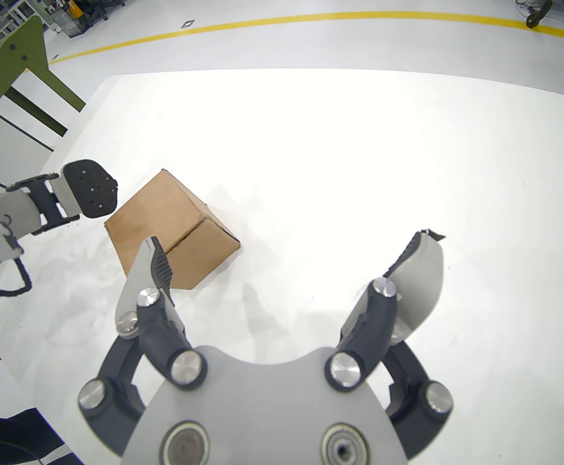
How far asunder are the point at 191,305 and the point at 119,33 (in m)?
3.834

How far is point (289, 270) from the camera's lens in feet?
0.730

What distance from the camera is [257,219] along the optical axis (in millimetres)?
252

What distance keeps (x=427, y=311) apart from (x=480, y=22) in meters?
1.908

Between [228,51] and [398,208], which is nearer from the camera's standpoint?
[398,208]

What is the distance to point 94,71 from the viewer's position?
2.215 meters

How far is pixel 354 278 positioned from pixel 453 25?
1756mm

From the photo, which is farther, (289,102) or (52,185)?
(289,102)

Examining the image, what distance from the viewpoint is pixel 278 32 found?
4.781ft

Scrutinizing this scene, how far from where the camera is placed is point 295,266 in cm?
22.2

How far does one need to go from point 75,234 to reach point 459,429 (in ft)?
1.723

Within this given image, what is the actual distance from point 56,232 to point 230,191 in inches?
12.93

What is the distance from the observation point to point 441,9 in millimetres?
1133

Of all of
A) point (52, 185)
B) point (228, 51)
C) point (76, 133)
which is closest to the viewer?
point (52, 185)

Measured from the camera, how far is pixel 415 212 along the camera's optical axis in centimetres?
20.8

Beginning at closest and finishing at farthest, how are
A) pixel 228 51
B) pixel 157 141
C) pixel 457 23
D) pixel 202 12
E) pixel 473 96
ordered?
pixel 473 96 → pixel 157 141 → pixel 457 23 → pixel 228 51 → pixel 202 12

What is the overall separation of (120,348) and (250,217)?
0.626 feet

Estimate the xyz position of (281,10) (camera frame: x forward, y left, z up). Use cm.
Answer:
(156.5, -6.2, 168.4)

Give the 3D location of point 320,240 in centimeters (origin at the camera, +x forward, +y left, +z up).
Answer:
(22.4, -4.8, -1.8)

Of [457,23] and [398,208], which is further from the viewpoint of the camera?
[457,23]

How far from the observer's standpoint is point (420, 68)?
1013mm

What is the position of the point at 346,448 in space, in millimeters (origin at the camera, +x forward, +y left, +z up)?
(45, -17, -53)

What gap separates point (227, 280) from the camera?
0.778ft
